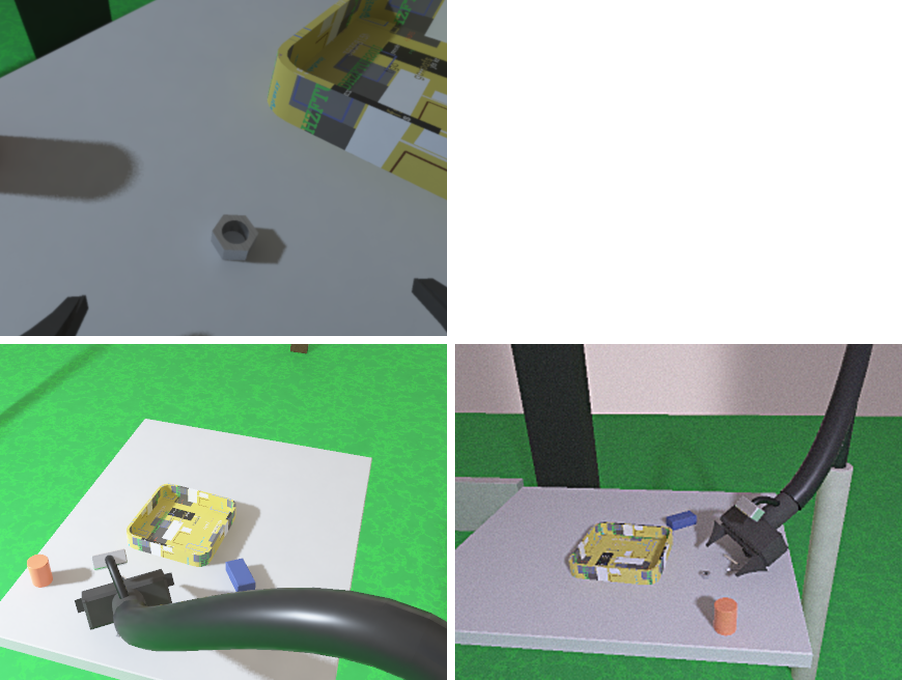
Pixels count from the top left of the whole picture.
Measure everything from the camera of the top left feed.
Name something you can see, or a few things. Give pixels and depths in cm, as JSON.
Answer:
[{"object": "nut", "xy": [236, 226], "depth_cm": 13.7}, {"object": "tray", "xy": [395, 70], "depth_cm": 23.4}]

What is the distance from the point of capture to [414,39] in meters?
0.269

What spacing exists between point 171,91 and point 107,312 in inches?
5.22

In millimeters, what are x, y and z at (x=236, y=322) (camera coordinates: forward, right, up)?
(115, 5, -54)

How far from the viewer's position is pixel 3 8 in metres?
2.037

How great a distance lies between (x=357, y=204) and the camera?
156 mm

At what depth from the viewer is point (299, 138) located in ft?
0.600

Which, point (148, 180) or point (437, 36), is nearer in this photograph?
point (148, 180)

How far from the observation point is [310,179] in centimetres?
16.4

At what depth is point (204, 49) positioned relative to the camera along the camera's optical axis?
23.9 cm

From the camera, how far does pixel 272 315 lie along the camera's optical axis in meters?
0.118

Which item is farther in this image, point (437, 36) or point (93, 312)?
point (437, 36)

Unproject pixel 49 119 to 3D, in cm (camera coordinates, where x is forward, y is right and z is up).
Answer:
(17.6, -9.5, 2.7)

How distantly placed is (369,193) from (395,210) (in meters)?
0.013

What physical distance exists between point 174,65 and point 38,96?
8.7 cm

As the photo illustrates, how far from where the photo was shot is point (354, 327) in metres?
0.118

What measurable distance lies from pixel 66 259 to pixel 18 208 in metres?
0.036
